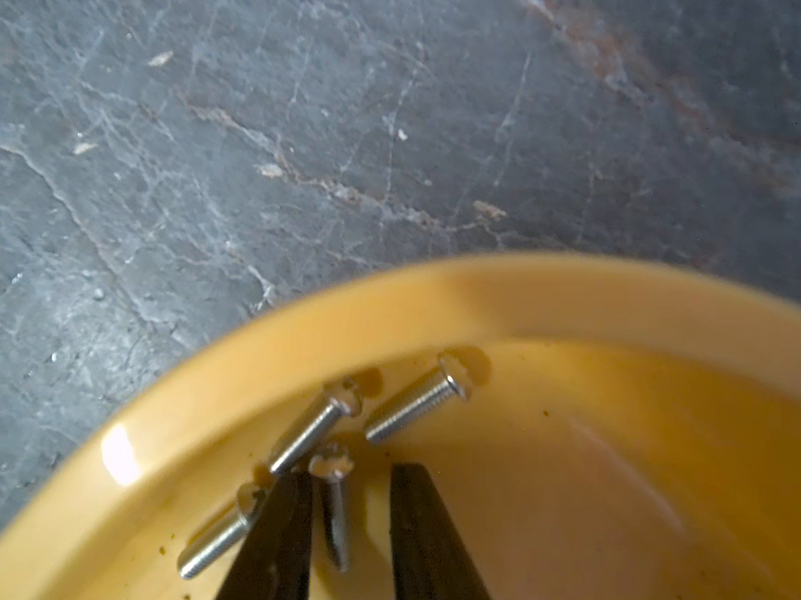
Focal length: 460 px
(1) Would you say the screw @ (447, 382) is left or right of the gripper? Answer in a sentence.
Solution: In the photo, the screw @ (447, 382) is found to the right of the gripper.
(2) How much do I need to move up or down, in my own frame, to center the gripper on the screw @ (447, 382)? Answer in a sentence.
Solution: The up/down offset of the screw @ (447, 382) from the tool axis, in the gripper's frame, is 2.3 cm up.
(3) How much more must the gripper move forward for its fingers to be level with the screw @ (447, 382)? Answer in a sentence.
Solution: To be level with the screw @ (447, 382), the gripper must still advance 0.9 cm.
